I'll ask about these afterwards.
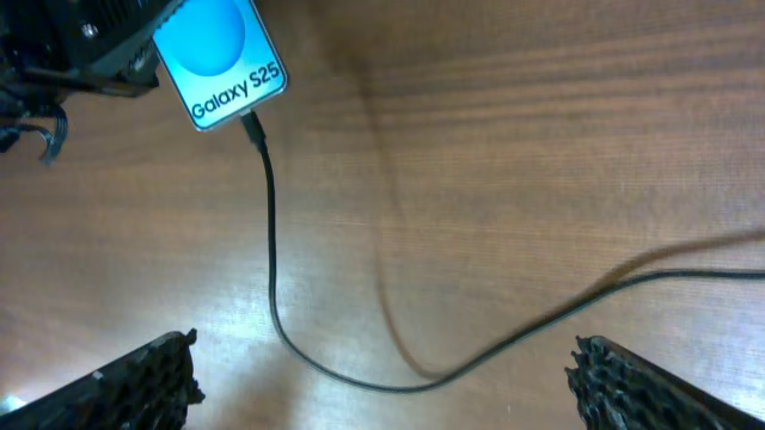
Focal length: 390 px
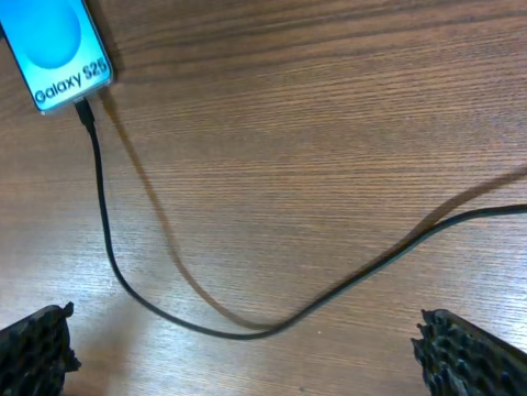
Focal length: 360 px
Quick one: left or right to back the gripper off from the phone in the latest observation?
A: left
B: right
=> B
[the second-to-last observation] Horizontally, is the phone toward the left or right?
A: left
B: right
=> A
